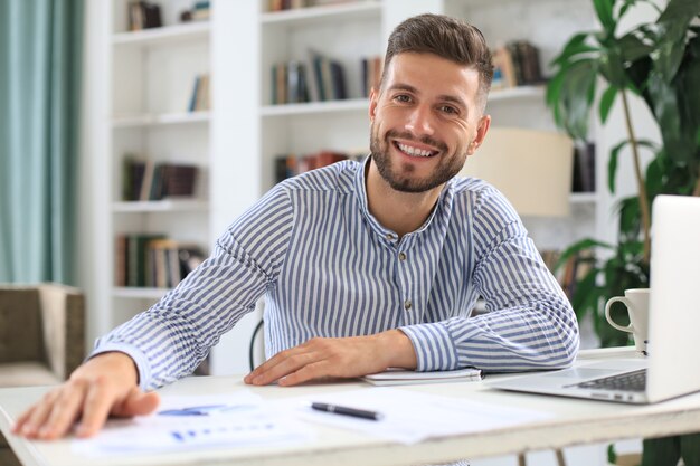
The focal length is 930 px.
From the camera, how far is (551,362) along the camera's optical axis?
147cm

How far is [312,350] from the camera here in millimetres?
1328

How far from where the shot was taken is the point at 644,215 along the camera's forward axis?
9.52ft

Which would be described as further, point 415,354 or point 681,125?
point 681,125

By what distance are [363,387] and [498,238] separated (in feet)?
1.82

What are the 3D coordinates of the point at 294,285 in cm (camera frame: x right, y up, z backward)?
(-10, -10, -172)

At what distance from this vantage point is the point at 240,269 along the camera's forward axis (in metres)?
1.59

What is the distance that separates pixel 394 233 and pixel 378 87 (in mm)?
291

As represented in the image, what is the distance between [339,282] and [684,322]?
0.71 meters

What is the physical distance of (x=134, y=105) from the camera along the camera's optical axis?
539 cm

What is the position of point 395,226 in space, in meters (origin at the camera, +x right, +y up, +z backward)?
(0.09, 0.01, -1.77)

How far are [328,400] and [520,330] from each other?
17.3 inches

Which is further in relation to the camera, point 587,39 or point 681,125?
point 587,39

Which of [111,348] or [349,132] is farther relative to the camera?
[349,132]

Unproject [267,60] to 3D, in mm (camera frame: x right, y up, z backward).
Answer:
(-416, 872, -4688)

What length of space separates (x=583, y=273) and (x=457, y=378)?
2544 mm

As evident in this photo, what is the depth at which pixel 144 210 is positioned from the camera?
17.6 ft

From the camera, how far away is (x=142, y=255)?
5191mm

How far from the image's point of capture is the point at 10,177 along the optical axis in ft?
16.4

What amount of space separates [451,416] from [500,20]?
3.39 metres

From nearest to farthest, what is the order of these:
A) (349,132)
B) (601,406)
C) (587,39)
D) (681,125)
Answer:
(601,406)
(681,125)
(587,39)
(349,132)

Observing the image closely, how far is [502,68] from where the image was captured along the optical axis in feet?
13.0

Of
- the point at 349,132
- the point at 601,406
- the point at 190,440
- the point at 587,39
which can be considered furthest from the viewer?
the point at 349,132
